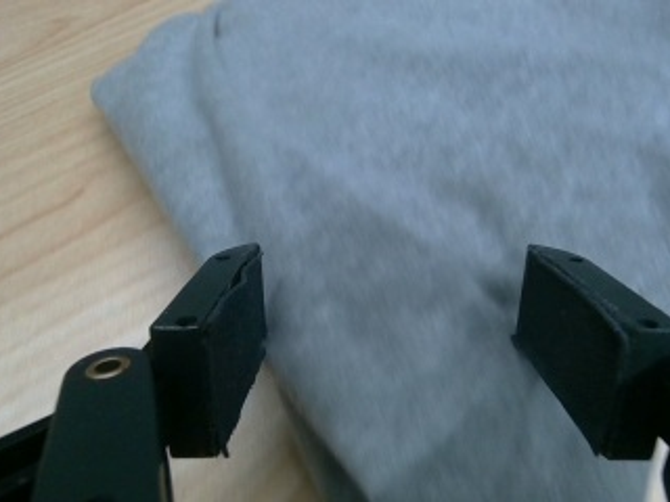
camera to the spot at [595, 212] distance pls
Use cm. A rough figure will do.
12

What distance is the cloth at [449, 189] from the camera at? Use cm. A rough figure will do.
13

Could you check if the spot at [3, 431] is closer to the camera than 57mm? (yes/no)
no

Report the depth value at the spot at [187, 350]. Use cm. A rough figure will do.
7

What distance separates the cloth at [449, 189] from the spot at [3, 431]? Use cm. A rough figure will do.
14

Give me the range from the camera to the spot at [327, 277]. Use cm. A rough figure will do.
11

